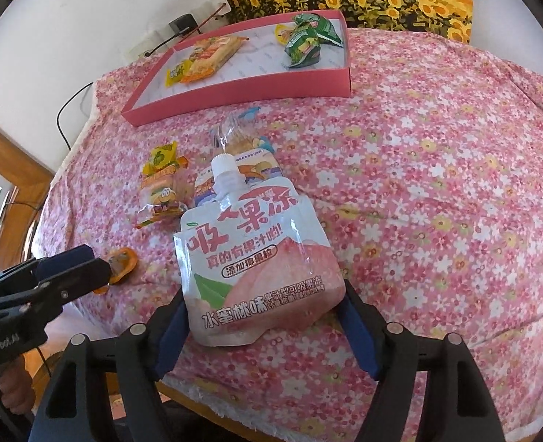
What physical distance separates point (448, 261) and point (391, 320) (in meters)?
0.049

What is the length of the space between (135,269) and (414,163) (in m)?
0.212

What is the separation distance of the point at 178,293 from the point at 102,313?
9.3cm

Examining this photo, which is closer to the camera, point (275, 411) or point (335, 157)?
point (275, 411)

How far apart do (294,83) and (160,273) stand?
0.589 feet

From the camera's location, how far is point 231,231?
10.3cm

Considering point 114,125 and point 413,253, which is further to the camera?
point 114,125

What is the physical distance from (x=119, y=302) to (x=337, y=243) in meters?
0.149

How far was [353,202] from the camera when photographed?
130 millimetres

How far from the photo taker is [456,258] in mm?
97

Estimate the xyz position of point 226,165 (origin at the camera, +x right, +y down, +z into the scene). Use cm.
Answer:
(-2.7, -3.3, 12.9)

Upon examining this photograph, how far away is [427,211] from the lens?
0.373 feet

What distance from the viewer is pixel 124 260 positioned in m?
0.138

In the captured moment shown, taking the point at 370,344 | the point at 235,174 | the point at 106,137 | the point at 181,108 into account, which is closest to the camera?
the point at 370,344

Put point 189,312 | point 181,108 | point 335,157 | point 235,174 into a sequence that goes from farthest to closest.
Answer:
1. point 181,108
2. point 335,157
3. point 235,174
4. point 189,312

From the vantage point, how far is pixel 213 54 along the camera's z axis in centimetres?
22.6

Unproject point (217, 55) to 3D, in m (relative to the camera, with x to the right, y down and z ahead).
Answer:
(-0.067, -0.210, 0.225)

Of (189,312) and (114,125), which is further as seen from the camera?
(114,125)

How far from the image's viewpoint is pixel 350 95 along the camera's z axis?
0.166m

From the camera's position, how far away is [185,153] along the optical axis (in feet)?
0.628

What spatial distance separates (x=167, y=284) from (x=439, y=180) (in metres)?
0.188

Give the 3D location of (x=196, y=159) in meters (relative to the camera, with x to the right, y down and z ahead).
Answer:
(-0.064, -0.053, 0.182)

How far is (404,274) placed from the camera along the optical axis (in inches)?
4.15
